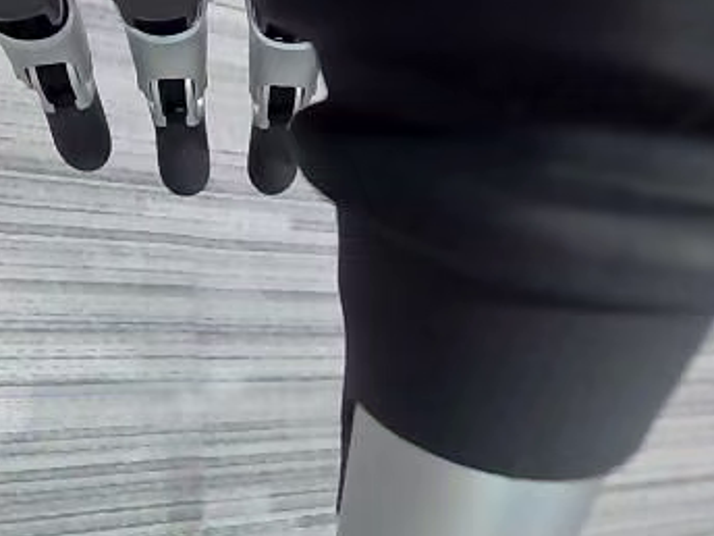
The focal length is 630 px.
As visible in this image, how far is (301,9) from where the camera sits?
0.061m

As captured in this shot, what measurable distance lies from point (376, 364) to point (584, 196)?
0.098ft

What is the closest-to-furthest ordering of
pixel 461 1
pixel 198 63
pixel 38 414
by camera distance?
pixel 461 1
pixel 198 63
pixel 38 414

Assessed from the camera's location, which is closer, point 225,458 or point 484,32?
point 484,32

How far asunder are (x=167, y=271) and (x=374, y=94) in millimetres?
567

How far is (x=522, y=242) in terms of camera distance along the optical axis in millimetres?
59

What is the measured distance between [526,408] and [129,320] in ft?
1.826

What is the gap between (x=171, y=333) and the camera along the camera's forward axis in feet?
1.940

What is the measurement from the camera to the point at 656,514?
894 millimetres

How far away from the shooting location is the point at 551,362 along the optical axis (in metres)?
0.067

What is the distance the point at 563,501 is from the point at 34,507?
557 mm

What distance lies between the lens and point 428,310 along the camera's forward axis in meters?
0.067

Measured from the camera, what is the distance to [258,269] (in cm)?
64.7

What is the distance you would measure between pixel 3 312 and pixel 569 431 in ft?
1.831

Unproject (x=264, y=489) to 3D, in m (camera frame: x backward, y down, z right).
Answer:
(-0.618, 0.219, -0.092)

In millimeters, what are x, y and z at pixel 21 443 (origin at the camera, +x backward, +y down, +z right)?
(-516, 150, -287)

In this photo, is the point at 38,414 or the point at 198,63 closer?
the point at 198,63

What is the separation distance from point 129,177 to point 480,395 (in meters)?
0.582

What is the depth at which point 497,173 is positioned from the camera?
0.058m

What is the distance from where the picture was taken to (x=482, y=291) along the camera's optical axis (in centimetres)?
6.4

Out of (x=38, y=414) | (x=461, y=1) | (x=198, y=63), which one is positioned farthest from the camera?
(x=38, y=414)

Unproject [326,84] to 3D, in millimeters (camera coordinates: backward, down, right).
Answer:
(-68, -20, -3)

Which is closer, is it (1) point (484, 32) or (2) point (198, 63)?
(1) point (484, 32)
